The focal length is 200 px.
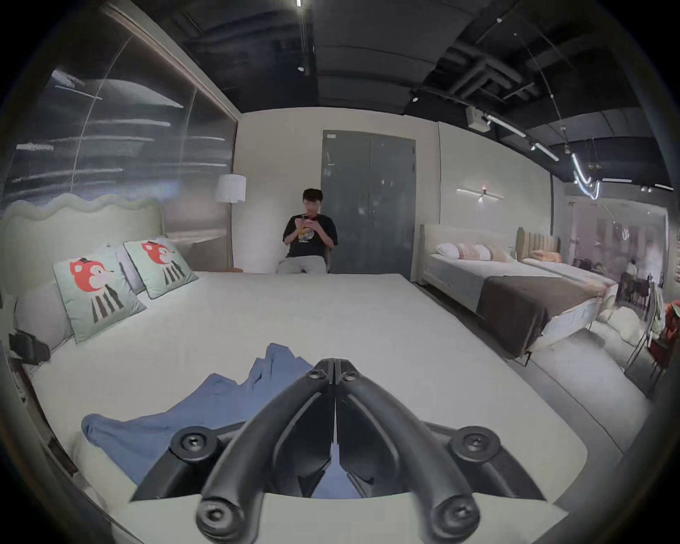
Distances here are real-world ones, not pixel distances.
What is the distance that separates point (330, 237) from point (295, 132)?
6.435 feet

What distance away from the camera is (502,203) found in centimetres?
285.1

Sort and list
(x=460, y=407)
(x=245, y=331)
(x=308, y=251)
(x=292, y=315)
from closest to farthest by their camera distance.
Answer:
1. (x=460, y=407)
2. (x=245, y=331)
3. (x=292, y=315)
4. (x=308, y=251)

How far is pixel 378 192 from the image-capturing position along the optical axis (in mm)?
2808

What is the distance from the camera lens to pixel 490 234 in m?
2.843

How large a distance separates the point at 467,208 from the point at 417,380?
3.438 metres

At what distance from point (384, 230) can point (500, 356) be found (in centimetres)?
265.0

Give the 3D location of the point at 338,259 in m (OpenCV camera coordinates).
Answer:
(-0.018, -0.214, 3.013)

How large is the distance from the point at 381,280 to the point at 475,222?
281.2 centimetres

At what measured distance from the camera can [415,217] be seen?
2.914 metres

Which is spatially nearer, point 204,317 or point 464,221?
point 204,317

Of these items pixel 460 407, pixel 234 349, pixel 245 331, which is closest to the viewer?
pixel 460 407

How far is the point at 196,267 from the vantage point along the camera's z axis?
1.914 metres

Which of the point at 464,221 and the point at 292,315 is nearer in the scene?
the point at 292,315

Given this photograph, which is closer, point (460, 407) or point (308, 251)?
point (460, 407)

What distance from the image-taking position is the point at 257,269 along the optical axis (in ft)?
9.552

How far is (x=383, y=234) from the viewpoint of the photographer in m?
2.962

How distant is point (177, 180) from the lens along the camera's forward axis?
1439mm

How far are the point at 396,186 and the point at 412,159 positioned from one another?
1.764 feet

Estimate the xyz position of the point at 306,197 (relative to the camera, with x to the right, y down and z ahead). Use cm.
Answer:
(-32.3, -74.2, 186.7)

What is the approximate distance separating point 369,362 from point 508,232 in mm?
4169

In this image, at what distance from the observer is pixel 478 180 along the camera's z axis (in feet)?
9.061

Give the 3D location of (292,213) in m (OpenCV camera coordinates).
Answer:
(-0.691, -0.871, 2.796)
